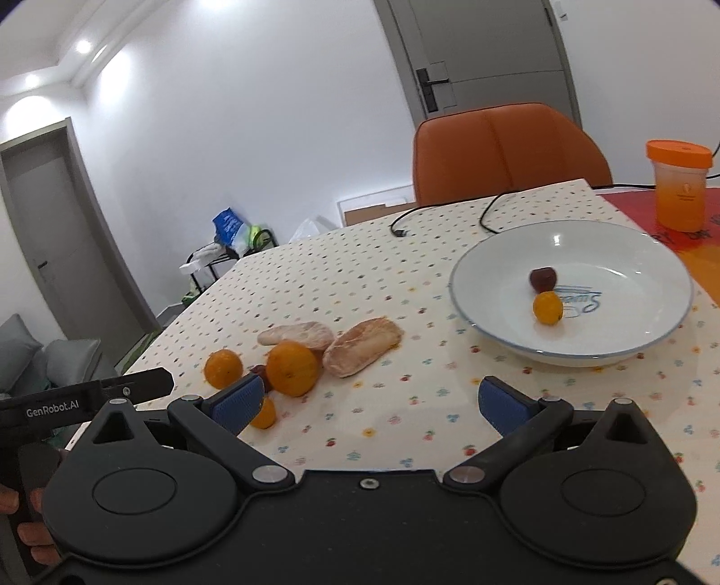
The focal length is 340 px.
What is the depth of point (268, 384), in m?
0.275
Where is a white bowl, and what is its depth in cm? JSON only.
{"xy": [623, 289], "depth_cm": 23.2}
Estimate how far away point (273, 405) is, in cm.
25.8
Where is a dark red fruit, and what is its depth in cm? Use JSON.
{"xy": [543, 279], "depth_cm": 26.2}
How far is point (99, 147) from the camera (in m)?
1.846
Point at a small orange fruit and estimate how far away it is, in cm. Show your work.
Location: (293, 368)
Edge pixels: (267, 355), (315, 382)
Size in pixels = √((315 − 267)² + (382 − 355)²) = 55 px
True size ≈ 4.3 cm
Distance = focal length × true size ÷ size in pixels = 340 × 4.3 ÷ 55 = 26.6 cm
